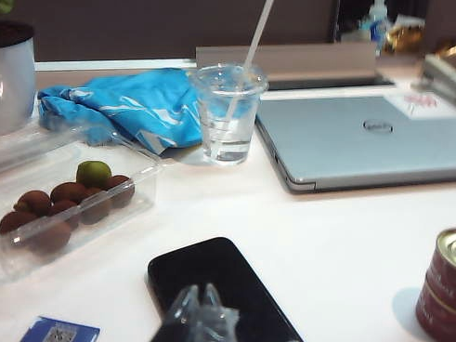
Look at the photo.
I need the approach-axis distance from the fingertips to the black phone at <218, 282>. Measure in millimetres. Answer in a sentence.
Along where the gripper points, the separation between its tips and the black phone at <218, 282> is 182 mm.
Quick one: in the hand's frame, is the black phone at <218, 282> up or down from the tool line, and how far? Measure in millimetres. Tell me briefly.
It's 196 mm down in the gripper's frame.
